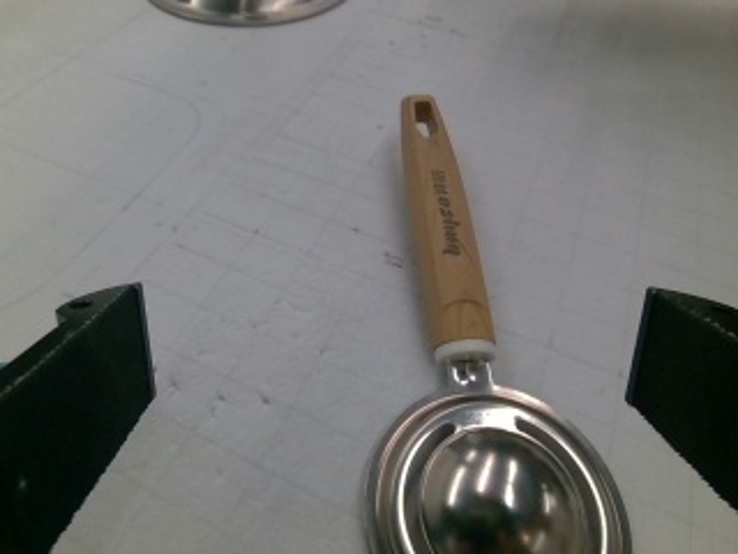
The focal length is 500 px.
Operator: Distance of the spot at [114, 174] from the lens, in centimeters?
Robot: It's 21.5 centimeters away.
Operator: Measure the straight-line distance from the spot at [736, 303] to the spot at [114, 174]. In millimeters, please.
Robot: Best guess: 260 millimeters.
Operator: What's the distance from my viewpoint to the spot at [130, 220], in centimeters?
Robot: 20.0 centimeters from the camera.
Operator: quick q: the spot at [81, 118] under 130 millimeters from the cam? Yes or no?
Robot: no
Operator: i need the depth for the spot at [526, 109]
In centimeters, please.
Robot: 26.7 centimeters from the camera.
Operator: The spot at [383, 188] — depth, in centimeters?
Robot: 22.2 centimeters or so.
